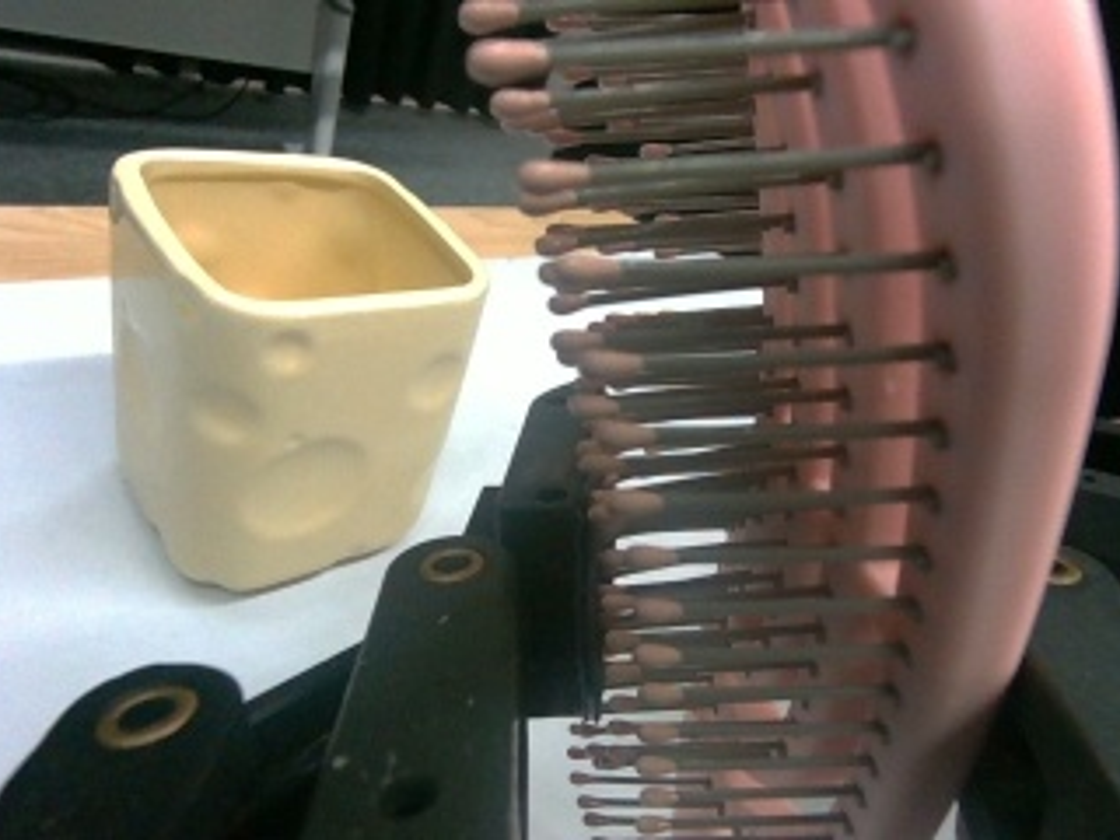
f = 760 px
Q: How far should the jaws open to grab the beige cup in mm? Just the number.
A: 97
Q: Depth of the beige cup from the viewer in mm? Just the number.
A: 194
